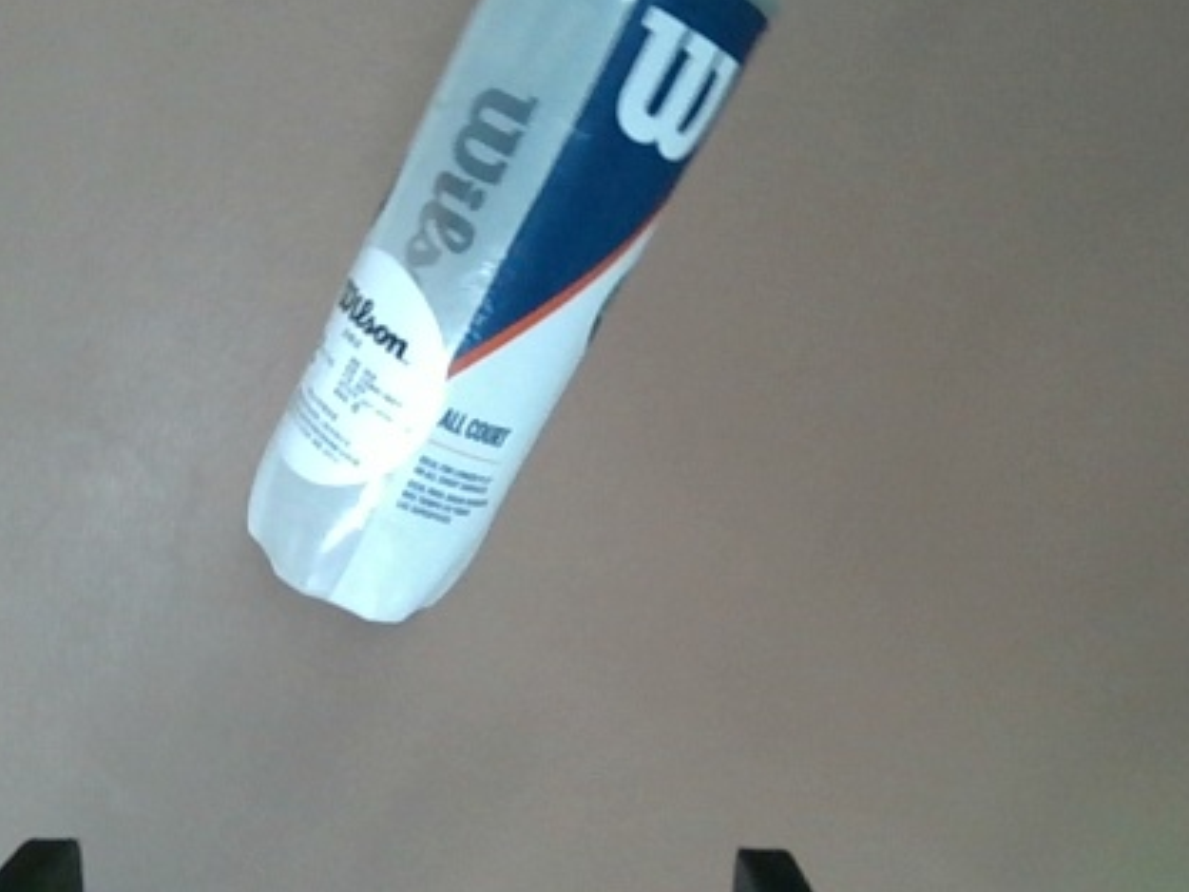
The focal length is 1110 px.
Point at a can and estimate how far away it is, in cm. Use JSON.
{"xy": [614, 29], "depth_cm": 27.8}
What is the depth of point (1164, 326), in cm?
38.6
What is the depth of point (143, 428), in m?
0.387
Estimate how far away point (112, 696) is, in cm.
42.6
